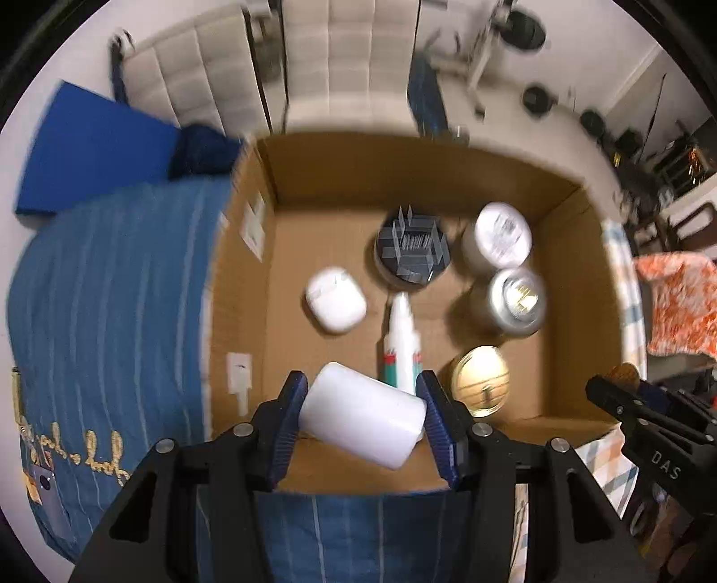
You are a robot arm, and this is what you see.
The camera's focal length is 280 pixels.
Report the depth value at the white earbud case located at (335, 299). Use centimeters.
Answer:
Depth: 24.8 centimeters.
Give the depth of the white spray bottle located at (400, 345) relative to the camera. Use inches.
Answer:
Looks like 9.2 inches.
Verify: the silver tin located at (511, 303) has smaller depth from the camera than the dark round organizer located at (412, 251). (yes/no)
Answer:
yes
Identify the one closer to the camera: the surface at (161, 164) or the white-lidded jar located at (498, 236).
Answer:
I'd say the white-lidded jar located at (498, 236).
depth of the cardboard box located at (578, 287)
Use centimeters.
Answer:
21.7 centimeters or so.
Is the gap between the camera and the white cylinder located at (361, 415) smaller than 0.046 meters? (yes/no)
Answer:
no
